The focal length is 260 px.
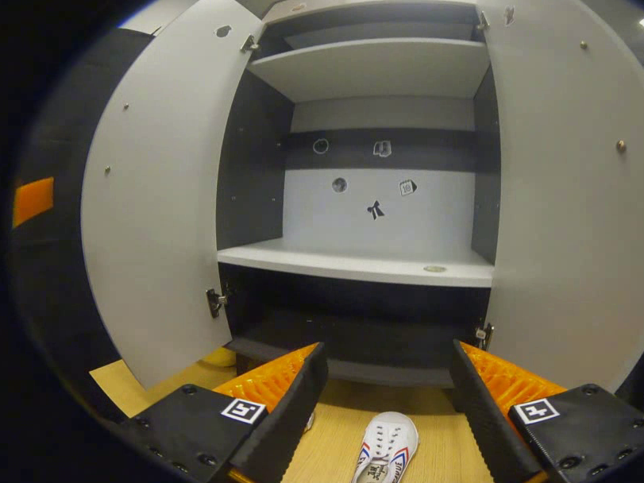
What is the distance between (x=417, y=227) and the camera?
0.57 m

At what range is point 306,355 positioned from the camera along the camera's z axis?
134mm

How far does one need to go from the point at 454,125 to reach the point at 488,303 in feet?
1.60

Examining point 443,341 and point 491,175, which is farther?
point 443,341

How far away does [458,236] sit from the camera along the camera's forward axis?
537mm

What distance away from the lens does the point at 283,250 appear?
542 millimetres

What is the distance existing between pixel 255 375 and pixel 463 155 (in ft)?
2.04

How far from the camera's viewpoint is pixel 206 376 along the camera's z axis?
47.0 cm

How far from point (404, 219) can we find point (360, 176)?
6.50 inches

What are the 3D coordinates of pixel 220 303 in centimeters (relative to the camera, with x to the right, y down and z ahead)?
(-19.9, 12.8, 44.5)

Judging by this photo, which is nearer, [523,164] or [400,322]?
[523,164]

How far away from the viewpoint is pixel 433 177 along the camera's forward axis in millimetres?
541

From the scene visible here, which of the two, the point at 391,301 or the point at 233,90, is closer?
the point at 233,90

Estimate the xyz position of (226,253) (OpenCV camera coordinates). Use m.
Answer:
(-0.184, 0.026, 0.463)

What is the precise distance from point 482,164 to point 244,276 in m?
0.57

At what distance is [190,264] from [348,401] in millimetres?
413

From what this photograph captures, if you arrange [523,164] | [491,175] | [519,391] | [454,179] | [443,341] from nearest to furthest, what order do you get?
[519,391] < [523,164] < [491,175] < [443,341] < [454,179]

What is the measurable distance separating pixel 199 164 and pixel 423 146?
495 millimetres

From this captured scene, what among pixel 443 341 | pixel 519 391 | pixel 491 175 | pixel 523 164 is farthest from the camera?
pixel 443 341

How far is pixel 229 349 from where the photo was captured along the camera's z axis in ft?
1.44

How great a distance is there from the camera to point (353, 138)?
0.60 metres

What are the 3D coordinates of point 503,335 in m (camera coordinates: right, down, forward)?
(0.209, 0.134, 0.227)

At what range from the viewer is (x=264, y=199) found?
613 mm
